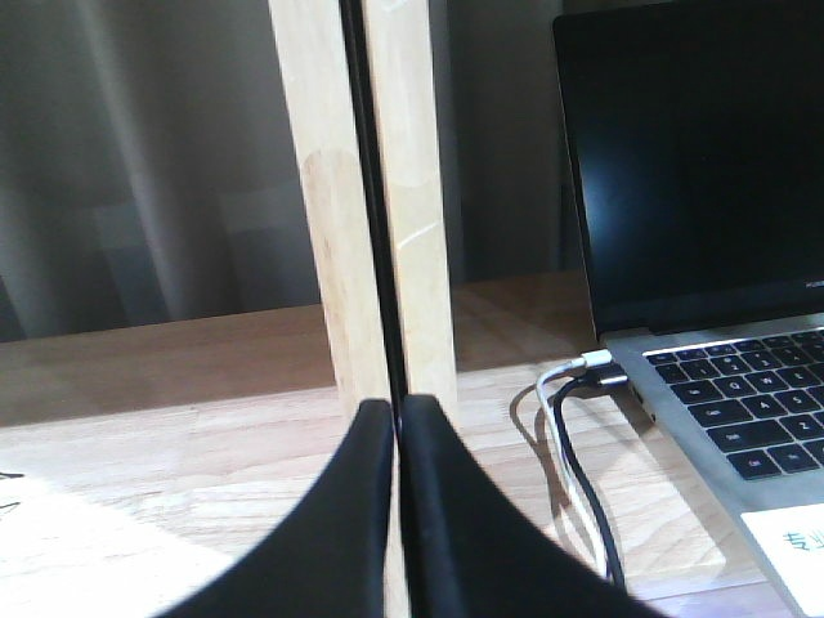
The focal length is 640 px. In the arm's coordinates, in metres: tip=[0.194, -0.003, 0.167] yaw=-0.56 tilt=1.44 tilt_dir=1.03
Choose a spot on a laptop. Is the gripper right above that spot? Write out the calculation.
Laptop: at (693, 97)
Where the gripper would land: below the image
Offset right in the image ≈ 0.197 m
Offset up in the image ≈ 0.335 m
Image right, in the arm's axes = (cos(yaw), sin(yaw)) = (cos(-0.56), sin(-0.56)) = (0.847, -0.531)
Image up, in the arm's axes = (-sin(yaw), cos(yaw)) = (0.531, 0.847)
Move = offset right × image right + offset up × image up = 0.197 × (0.847, -0.531) + 0.335 × (0.531, 0.847) = (0.345, 0.179) m
Goal = tip + move = (0.194, -0.003) + (0.345, 0.179) = (0.539, 0.176) m
Length of the move = √(0.345² + 0.179²) = 0.389 m
Lined up (within 0.02 m)? 0.389 ≥ 0.02, so no
